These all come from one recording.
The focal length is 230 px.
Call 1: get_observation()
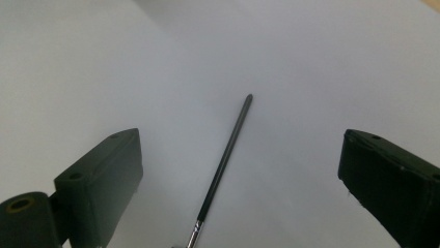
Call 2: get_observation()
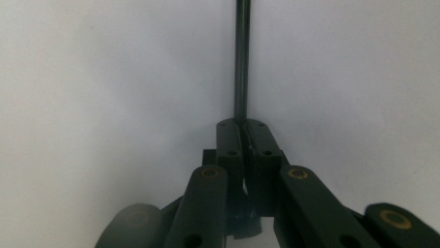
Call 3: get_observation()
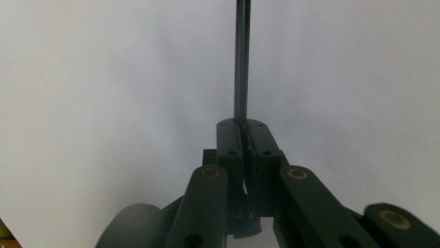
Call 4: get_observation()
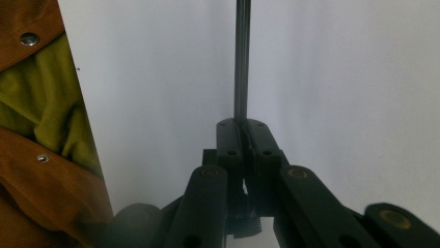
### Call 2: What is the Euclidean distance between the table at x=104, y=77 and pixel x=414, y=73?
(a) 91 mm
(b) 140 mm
b

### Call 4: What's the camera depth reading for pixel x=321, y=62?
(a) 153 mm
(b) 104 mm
a

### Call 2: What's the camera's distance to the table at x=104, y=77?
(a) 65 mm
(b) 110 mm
b

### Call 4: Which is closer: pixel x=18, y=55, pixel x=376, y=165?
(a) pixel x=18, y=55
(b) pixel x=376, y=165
b

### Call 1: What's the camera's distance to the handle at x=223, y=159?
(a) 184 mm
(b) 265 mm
a

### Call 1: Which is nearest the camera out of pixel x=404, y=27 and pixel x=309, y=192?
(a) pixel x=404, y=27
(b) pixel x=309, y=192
b

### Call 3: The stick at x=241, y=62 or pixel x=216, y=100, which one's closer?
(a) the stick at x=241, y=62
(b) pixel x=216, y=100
a

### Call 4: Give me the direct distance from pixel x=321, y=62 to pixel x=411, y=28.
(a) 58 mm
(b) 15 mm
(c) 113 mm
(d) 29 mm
a

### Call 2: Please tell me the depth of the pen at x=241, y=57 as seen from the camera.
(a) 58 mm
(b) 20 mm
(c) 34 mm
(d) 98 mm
d

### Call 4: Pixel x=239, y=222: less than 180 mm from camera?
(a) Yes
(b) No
a

